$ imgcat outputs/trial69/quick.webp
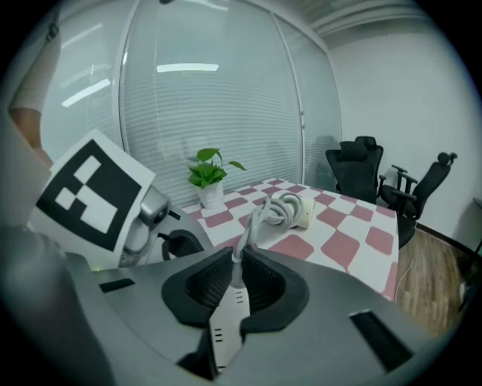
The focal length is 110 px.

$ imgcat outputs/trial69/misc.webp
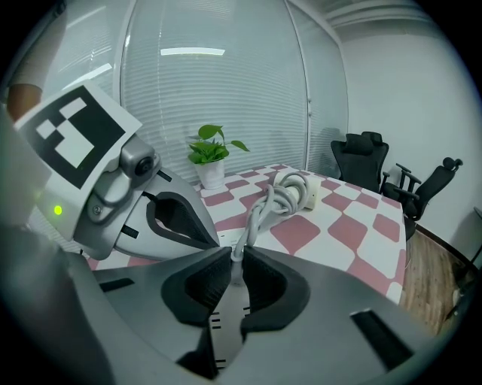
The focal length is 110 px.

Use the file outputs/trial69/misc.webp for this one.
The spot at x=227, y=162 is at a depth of 56cm.
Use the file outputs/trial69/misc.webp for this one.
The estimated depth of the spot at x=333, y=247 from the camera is 14cm.
